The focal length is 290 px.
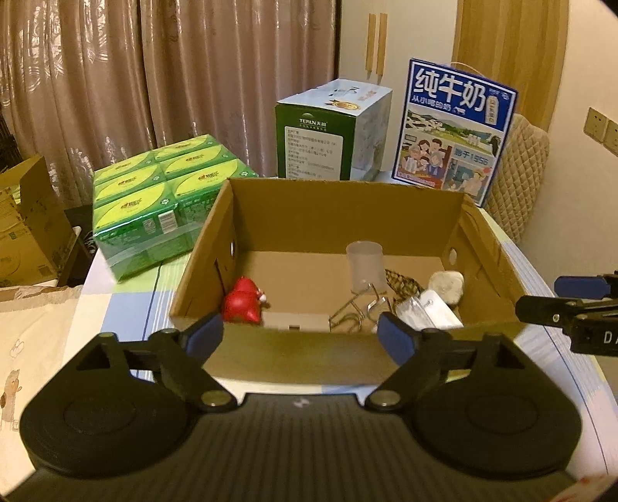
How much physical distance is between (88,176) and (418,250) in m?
1.62

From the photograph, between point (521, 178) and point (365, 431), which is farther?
point (521, 178)

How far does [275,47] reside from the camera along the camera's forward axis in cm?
104.3

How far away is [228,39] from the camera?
1.00 m

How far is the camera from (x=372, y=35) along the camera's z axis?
0.76 metres

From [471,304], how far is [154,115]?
4.419ft

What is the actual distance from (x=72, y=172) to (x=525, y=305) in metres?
1.79

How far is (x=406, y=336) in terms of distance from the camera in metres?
0.10

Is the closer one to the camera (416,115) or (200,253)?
(200,253)

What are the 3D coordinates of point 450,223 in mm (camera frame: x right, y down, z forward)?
(223, -34, 388)

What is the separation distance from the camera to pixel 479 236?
12.48 inches

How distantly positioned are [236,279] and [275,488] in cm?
37.6

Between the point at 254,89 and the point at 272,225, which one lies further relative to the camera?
the point at 254,89

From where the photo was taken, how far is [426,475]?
36 millimetres

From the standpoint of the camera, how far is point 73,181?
1210 millimetres

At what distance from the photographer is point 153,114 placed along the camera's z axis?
108.9 cm

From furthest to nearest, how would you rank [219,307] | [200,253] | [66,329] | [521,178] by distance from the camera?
1. [521,178]
2. [66,329]
3. [219,307]
4. [200,253]

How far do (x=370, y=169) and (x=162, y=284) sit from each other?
417 millimetres

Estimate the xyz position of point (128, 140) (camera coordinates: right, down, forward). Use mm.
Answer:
(-876, -533, 1199)

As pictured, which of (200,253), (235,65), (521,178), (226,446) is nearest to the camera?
(226,446)

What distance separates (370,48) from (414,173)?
555mm

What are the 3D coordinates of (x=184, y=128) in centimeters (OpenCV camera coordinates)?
(-55.2, -55.9, 120.8)

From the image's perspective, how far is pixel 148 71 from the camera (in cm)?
94.0
